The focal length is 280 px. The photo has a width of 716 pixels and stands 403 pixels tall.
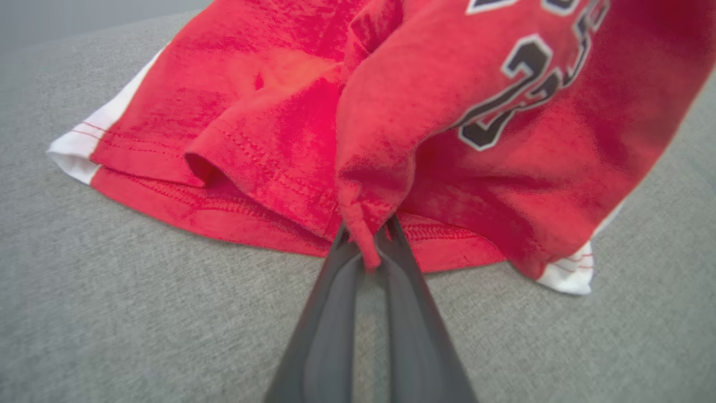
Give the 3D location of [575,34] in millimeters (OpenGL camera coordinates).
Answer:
(51, 37, -61)

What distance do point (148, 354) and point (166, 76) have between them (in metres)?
0.125

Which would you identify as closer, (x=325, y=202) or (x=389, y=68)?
(x=389, y=68)

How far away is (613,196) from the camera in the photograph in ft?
0.290

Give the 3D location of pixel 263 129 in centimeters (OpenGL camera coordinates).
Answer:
(-3.9, 2.6, -11.2)

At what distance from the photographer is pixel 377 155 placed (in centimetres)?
7.2

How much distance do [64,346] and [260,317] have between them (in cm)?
6.5

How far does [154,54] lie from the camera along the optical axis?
190mm

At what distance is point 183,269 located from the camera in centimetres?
10.2

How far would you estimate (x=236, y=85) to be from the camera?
0.459 ft

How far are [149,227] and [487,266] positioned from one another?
0.468 ft

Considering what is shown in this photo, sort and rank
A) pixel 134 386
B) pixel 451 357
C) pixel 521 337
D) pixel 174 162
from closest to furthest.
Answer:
pixel 451 357 → pixel 134 386 → pixel 521 337 → pixel 174 162

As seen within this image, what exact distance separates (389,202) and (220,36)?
0.454 ft

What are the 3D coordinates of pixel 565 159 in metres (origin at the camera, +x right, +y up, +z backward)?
(0.069, 0.011, -0.088)

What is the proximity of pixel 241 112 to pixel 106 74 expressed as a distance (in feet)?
0.466

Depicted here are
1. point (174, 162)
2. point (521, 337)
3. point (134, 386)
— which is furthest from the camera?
point (174, 162)

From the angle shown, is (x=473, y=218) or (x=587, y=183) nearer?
(x=587, y=183)

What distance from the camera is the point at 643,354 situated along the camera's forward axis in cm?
10.5

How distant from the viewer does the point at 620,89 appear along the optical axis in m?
0.076

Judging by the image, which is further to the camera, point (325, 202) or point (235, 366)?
point (325, 202)

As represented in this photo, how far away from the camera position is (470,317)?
10.3cm

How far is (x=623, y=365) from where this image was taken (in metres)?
0.102

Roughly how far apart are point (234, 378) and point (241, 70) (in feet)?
0.461
